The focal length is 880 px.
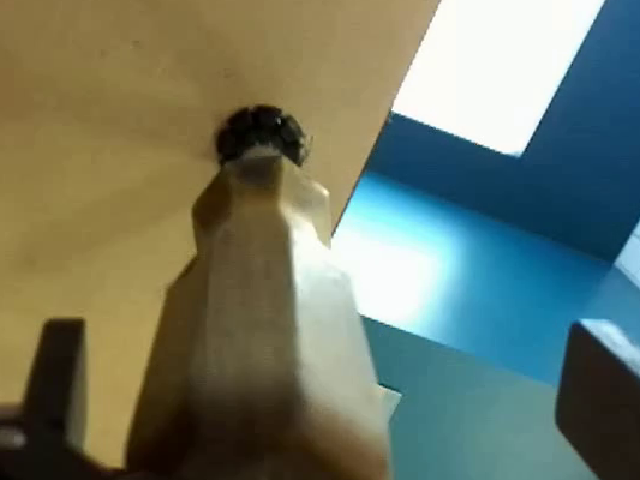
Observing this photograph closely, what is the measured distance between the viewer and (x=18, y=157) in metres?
0.289

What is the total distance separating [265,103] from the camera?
0.948 feet

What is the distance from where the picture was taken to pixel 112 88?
283 mm

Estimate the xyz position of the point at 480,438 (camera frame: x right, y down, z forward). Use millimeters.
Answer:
(358, 456, 2115)

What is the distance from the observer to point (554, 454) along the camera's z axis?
2114mm

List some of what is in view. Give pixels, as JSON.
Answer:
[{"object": "wooden handle", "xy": [270, 340]}]

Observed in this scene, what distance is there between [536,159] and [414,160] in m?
0.406

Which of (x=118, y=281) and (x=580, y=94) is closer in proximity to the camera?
(x=118, y=281)

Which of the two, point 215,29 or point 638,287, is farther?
point 638,287

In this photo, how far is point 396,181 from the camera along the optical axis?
336.0 cm

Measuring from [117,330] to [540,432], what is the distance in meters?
1.913

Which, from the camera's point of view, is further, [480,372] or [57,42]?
[480,372]

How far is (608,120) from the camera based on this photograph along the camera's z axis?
3229mm

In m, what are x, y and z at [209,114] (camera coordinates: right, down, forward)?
(-0.036, -0.041, 0.289)

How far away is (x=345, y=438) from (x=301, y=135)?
0.188 m

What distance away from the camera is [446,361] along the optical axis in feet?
6.784

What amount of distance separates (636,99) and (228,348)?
10.783 ft

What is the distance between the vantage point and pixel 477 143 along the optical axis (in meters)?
3.287
